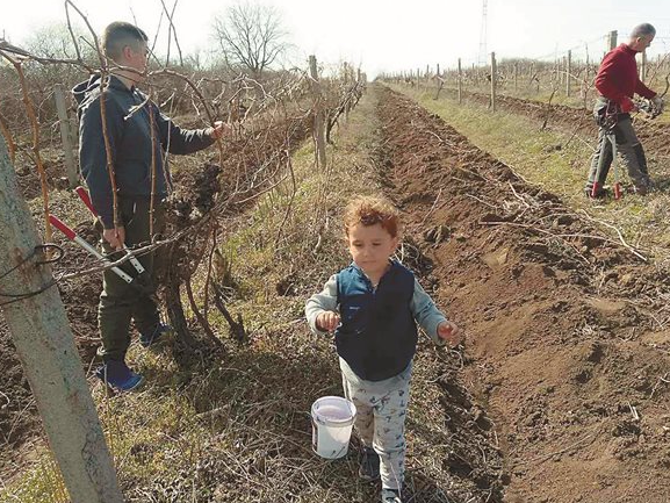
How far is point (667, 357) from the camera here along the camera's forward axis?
3100mm

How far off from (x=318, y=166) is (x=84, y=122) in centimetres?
499

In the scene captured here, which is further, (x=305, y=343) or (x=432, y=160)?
(x=432, y=160)

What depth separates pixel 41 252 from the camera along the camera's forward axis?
144 centimetres

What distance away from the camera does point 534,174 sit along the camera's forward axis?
7.99 metres

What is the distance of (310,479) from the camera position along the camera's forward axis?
95.5 inches

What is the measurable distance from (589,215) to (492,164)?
8.95 ft

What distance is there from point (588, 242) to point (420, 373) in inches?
107

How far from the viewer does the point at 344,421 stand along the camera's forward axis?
2.31 m

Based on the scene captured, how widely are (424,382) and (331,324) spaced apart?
1431 mm

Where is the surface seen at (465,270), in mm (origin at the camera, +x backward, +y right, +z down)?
(-5047, 1250, 178)

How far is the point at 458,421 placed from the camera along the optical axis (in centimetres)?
316

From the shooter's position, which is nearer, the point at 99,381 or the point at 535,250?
the point at 99,381

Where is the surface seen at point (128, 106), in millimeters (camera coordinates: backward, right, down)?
(-2974, -1178, -828)

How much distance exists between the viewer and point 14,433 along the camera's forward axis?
3244 mm

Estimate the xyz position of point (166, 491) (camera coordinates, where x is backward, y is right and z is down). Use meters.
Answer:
(-2.32, -0.74, 1.06)

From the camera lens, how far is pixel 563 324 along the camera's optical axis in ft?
12.1

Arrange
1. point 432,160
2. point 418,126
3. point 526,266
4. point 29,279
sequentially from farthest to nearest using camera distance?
point 418,126 → point 432,160 → point 526,266 → point 29,279

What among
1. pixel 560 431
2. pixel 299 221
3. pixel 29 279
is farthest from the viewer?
pixel 299 221

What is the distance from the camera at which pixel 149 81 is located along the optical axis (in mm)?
1861

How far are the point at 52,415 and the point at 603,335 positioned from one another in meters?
3.24

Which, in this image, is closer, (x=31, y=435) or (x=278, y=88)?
(x=31, y=435)

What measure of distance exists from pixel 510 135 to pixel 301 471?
10.6m
